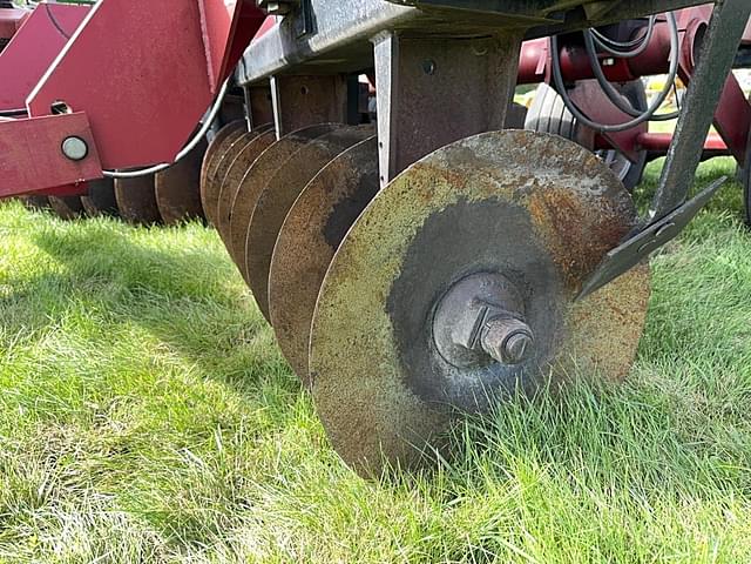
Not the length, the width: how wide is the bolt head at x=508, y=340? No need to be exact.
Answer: 7 centimetres.
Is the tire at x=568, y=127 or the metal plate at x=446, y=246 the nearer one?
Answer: The metal plate.
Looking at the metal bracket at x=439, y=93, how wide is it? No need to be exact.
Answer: 28 centimetres.
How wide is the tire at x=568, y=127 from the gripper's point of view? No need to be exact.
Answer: 30 centimetres.
